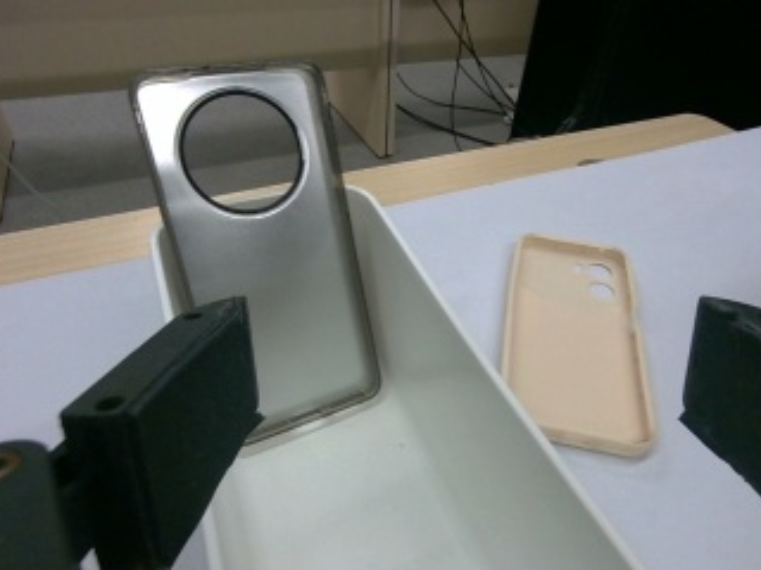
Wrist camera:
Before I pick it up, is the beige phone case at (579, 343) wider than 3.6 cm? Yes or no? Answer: Yes
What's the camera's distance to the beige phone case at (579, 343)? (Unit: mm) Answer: ~313 mm
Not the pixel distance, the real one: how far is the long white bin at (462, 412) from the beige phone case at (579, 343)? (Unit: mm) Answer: ~142 mm
